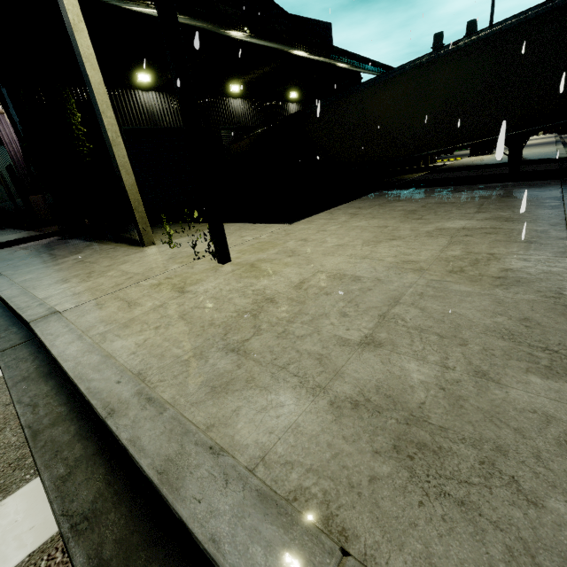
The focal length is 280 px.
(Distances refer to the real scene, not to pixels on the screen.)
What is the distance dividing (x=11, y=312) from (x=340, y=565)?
5.90 meters

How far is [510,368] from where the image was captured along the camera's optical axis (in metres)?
1.81

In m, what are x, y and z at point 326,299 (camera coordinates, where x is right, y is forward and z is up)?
(0.46, 3.05, -0.18)

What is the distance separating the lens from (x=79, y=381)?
2.29 meters

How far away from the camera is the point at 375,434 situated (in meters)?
1.52

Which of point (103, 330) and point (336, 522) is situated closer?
point (336, 522)

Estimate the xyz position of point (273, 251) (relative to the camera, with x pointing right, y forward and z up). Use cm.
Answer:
(-18, 511, 58)

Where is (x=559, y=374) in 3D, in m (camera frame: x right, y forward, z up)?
(1.66, 1.71, -0.55)

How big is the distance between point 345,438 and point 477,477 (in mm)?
591

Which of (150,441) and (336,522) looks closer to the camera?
(336,522)

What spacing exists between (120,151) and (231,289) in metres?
4.93

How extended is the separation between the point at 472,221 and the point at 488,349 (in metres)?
3.99

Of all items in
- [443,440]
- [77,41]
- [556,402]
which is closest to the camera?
[443,440]

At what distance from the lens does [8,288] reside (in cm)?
520

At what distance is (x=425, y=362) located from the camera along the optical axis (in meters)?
1.96

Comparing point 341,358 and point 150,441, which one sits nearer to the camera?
point 150,441

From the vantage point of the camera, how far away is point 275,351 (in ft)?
7.64

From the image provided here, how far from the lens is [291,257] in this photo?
462 cm

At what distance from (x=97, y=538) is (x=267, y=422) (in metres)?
0.99

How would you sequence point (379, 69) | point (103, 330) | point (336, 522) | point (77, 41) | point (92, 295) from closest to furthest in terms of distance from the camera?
1. point (336, 522)
2. point (103, 330)
3. point (92, 295)
4. point (77, 41)
5. point (379, 69)

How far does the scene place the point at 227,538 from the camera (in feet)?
3.80

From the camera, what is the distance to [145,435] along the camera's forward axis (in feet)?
5.56

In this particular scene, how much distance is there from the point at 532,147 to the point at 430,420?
1149 inches
